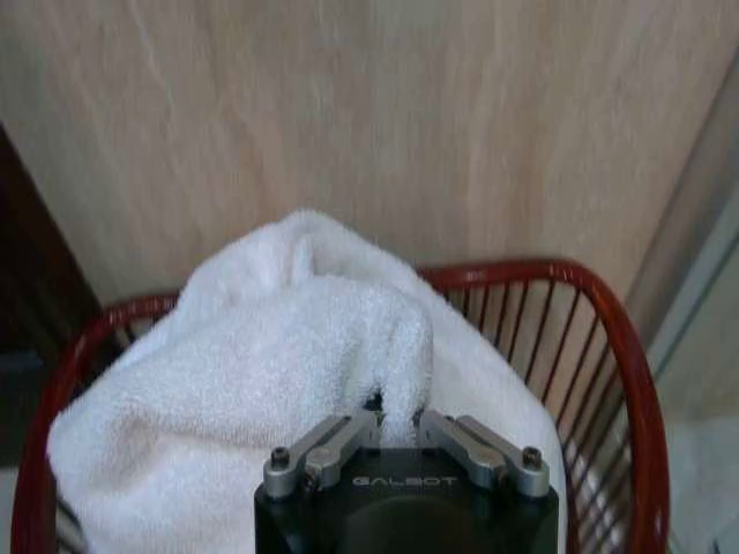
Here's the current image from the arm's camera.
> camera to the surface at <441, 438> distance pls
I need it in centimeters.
Roughly 15.0 centimeters
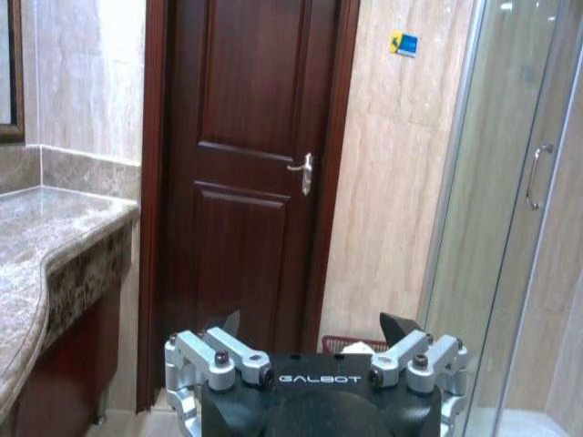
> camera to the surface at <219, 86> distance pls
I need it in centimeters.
Roughly 127.8 centimeters
